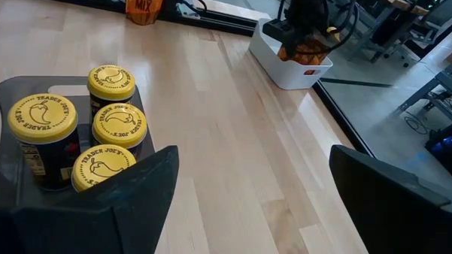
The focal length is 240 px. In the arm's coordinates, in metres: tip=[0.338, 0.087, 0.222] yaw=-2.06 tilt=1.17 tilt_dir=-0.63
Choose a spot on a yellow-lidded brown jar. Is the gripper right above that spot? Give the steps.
Yellow-lidded brown jar: at (43, 114)
Where the gripper would land: below the image
Gap right in the image ≈ -0.150 m
Gap up in the image ≈ 0.090 m
Image right, in the arm's axes = (cos(yaw), sin(yaw)) = (cos(-2.06), sin(-2.06)) = (-0.470, -0.883)
Image up, in the arm's axes = (-sin(yaw), cos(yaw)) = (0.883, -0.470)
Move = gap right * image right + gap up * image up = -0.150 * (-0.470, -0.883) + 0.090 * (0.883, -0.470) = (0.150, 0.090) m
Goal = tip + move = (0.338, 0.087) + (0.150, 0.090) = (0.488, 0.177) m
Distance to move = sqrt(0.150^2 + 0.090^2) = 0.175 m
Lined up (within 0.02 m)? 0.175 >= 0.02, so no
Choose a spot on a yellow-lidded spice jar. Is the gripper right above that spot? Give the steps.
Yellow-lidded spice jar: at (119, 125)
Where the gripper would land: below the image
Gap right in the image ≈ -0.087 m
Gap up in the image ≈ 0.098 m
Image right, in the arm's axes = (cos(yaw), sin(yaw)) = (cos(-2.06), sin(-2.06)) = (-0.470, -0.883)
Image up, in the arm's axes = (-sin(yaw), cos(yaw)) = (0.883, -0.470)
Move = gap right * image right + gap up * image up = -0.087 * (-0.470, -0.883) + 0.098 * (0.883, -0.470) = (0.127, 0.031) m
Goal = tip + move = (0.338, 0.087) + (0.127, 0.031) = (0.465, 0.118) m
Distance to move = sqrt(0.127^2 + 0.031^2) = 0.131 m
Lined up (within 0.02 m)? 0.131 >= 0.02, so no
